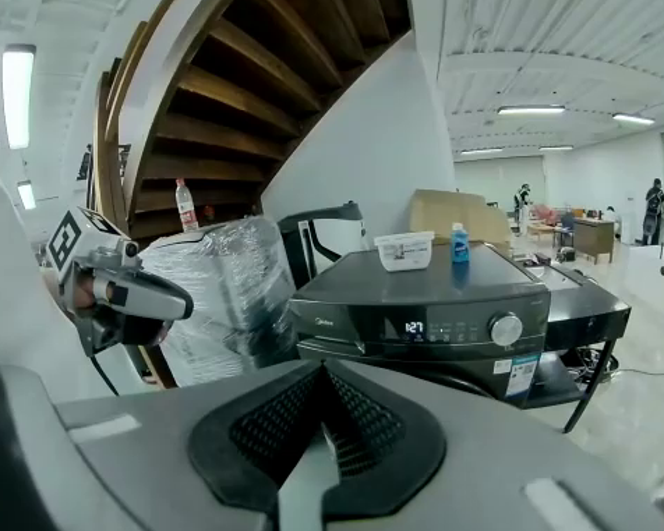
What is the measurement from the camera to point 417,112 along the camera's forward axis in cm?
142.3

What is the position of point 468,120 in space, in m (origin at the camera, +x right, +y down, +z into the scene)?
(2.772, -2.913, 3.312)

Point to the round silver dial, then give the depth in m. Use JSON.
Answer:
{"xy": [507, 326], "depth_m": 0.322}

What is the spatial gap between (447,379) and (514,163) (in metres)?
7.121

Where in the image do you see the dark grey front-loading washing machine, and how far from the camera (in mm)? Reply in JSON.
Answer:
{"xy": [438, 305], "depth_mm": 376}

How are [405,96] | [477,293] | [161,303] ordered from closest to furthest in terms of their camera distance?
[161,303], [477,293], [405,96]

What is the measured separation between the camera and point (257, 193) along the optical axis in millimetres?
2024

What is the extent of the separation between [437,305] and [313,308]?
27.5 centimetres

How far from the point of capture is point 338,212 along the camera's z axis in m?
1.379

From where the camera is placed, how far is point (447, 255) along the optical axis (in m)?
0.659

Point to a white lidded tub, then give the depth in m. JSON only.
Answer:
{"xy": [405, 250], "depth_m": 0.567}

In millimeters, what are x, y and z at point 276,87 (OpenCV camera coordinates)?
(-354, -1162, 1091)

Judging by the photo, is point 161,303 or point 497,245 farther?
point 497,245

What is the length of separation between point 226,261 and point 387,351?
1.979 ft

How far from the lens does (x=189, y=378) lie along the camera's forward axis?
2.650 feet

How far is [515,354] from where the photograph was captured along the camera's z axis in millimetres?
336

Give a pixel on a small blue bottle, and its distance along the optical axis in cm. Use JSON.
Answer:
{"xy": [458, 244], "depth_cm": 55.6}

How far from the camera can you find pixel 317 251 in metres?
1.404

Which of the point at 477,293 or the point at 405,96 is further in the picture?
the point at 405,96

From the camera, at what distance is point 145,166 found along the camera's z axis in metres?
0.866

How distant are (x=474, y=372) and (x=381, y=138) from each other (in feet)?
5.768
